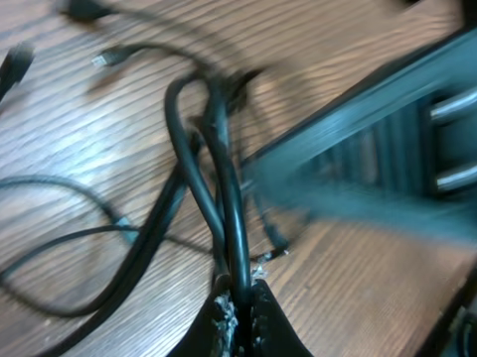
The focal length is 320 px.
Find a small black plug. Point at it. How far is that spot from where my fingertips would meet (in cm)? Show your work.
Where the fingertips would meet: at (244, 293), depth ≈ 9.5 cm
Small black plug: at (20, 58), depth ≈ 22.5 cm
Forward = object depth - fingertip depth = 22.5 - 9.5 = 13.0 cm
Right of the fingertips ≈ -15.9 cm
Down from the fingertips ≈ -11.9 cm
Distance = √(forward² + right² + down²) = √(13.0² + (-15.9)² + (-11.9)²) = 23.7 cm
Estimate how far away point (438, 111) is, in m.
0.094
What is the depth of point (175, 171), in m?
0.271
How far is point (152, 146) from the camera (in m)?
0.264
